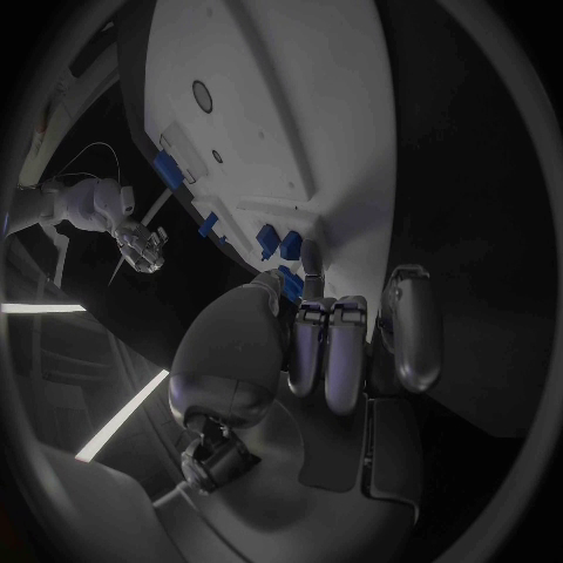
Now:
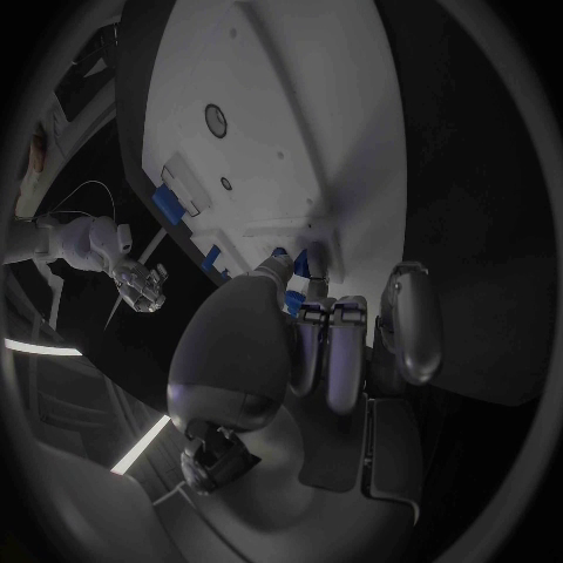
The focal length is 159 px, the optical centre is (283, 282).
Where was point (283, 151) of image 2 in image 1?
[264, 132]
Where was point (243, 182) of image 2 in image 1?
[231, 157]
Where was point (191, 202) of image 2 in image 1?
[188, 170]
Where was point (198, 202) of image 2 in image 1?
[195, 170]
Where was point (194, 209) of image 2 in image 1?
[190, 177]
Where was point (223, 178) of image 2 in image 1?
[214, 151]
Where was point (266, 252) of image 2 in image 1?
[258, 227]
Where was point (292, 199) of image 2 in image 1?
[276, 180]
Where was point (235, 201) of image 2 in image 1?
[226, 174]
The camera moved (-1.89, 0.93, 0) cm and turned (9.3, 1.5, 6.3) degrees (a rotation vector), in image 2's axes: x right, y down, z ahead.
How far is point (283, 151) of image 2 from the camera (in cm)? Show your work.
Same point in image 1: (264, 132)
Lens distortion: too large to triangulate
Depth by eye ≈ 8.2 cm
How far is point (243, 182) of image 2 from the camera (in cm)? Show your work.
Same point in image 1: (231, 157)
Lens distortion: too large to triangulate
Depth by eye ≈ 11.9 cm
